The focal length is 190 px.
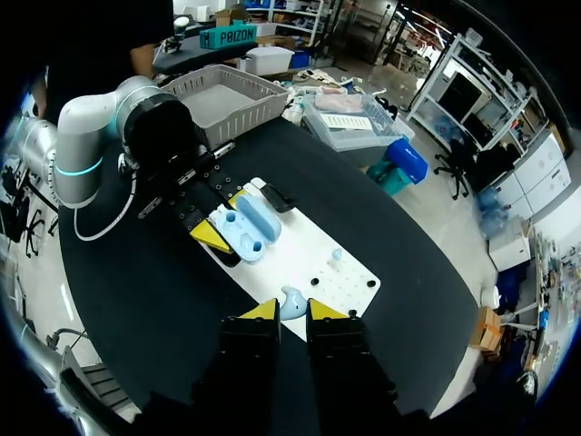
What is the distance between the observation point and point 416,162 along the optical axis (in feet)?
3.369

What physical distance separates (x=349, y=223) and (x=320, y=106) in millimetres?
638

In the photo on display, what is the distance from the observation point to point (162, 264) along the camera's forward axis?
0.852ft

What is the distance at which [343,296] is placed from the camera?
285mm

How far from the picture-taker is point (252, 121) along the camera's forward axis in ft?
1.285

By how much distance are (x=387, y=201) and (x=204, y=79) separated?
670 mm

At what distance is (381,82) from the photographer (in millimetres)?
2721

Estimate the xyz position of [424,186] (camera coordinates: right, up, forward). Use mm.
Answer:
(1323, 423, 1595)

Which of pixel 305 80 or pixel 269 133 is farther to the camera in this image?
pixel 305 80

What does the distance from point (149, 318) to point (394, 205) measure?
0.533 metres

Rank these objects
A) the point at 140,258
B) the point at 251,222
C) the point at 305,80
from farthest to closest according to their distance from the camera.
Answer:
1. the point at 305,80
2. the point at 140,258
3. the point at 251,222

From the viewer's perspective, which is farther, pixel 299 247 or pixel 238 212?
pixel 299 247

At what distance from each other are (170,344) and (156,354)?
39mm

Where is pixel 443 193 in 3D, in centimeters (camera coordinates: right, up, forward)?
(166.4, 39.3, 164.0)

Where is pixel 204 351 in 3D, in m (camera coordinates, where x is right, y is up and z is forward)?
(-0.136, -0.187, 0.221)

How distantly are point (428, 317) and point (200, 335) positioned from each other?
1.406ft

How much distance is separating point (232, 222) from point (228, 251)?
0.97 inches

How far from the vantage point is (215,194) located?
0.170 metres

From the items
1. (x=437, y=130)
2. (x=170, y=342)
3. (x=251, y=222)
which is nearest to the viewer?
(x=251, y=222)

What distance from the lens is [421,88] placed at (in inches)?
74.81

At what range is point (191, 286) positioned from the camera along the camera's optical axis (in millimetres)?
257

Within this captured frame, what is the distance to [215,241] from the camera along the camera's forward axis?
0.493ft
